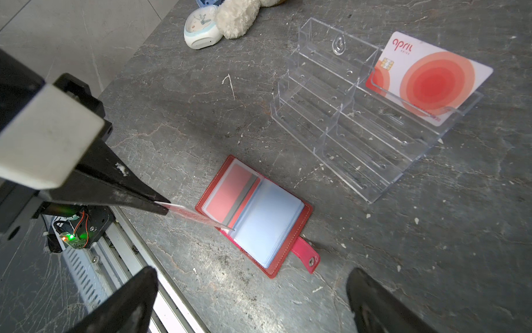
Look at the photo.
Tell me if the surface at 202,271 is beyond 100 mm from the camera.
Yes
What's the distance to the counter at 198,111 from the camera position? Use a full sentence.
The z-distance from the camera to the counter at 198,111 is 394 mm.
distance camera the surface at 470,302
Tell me briefly.
The depth of the surface at 470,302 is 212 mm.
Estimate depth: the surface at 72,225. Use a full sentence.
Looking through the camera, the surface at 72,225 is about 352 mm away.
Tell me how far it is between the counter at 198,111 and the surface at 72,225. Use a full sentence.
The counter at 198,111 and the surface at 72,225 sit about 317 mm from each other.
Is the surface at 292,227 more than 400 mm from where the picture was taken?
No
At what distance from the camera does the surface at 174,9 appear? Use a full sentence.
From the lens, the surface at 174,9 is about 558 mm away.
The surface at 334,192 is how far from the camera? Use a full sentence.
The distance from the camera to the surface at 334,192 comes out to 277 mm.
